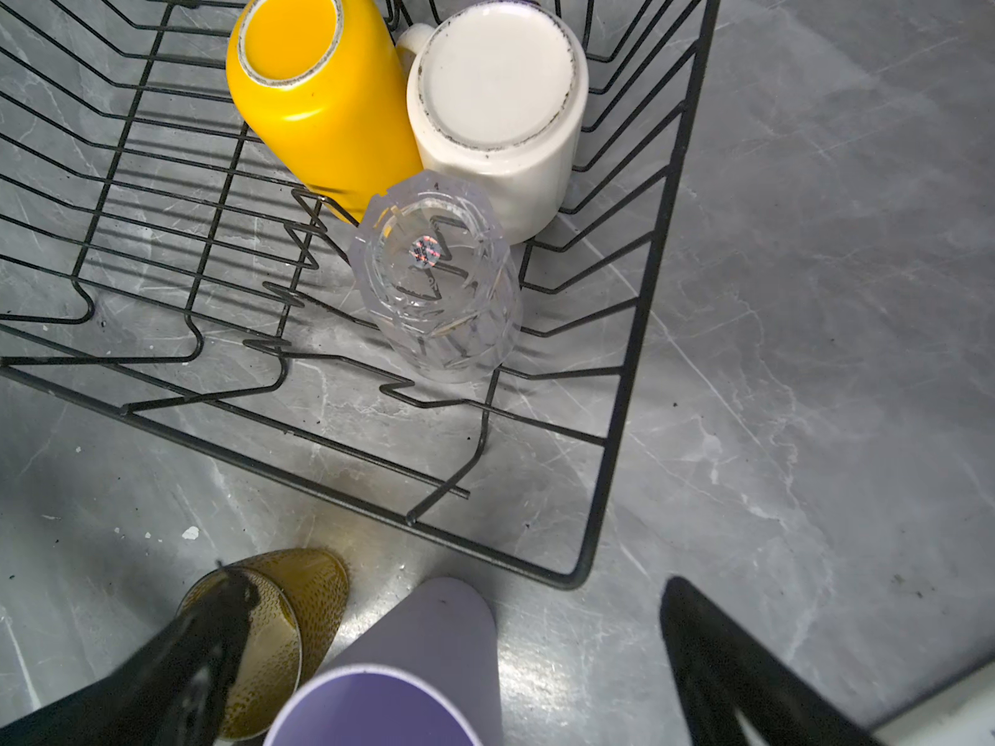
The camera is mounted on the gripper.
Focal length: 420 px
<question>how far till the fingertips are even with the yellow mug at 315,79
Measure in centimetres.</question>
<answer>15.2 cm.</answer>
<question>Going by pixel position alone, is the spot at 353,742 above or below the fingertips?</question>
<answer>Below.</answer>
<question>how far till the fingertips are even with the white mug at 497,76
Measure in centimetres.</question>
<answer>15.7 cm.</answer>
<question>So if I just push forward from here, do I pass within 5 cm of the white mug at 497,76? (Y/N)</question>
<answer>N.</answer>
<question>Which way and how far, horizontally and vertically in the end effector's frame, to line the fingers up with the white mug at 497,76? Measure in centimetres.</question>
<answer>Right by 2.4 cm, up by 10.9 cm.</answer>
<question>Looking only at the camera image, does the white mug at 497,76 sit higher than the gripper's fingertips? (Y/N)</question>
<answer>Y.</answer>
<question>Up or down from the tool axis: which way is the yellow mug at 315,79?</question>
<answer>Up.</answer>
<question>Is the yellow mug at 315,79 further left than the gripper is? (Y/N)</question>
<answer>Y.</answer>
